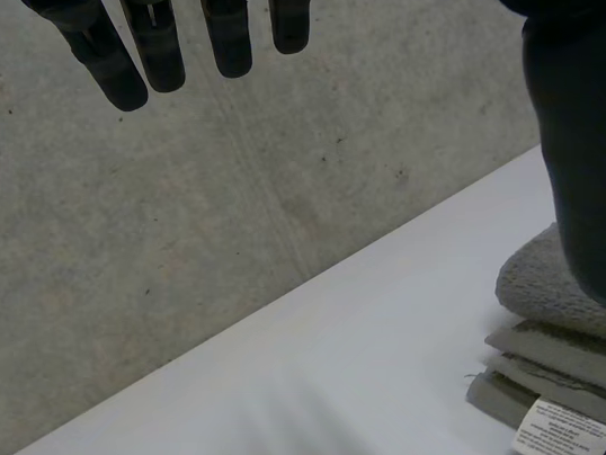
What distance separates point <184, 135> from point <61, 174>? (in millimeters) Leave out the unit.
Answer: 159
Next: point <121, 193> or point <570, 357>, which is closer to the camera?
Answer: point <570, 357>
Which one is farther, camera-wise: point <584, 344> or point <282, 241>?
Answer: point <282, 241>
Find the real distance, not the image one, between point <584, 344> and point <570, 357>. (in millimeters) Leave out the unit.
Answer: 10
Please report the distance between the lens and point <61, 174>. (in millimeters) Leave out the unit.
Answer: 549
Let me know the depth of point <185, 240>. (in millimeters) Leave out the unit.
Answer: 605
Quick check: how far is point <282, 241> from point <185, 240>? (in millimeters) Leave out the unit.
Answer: 138
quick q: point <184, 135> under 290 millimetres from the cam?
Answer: no
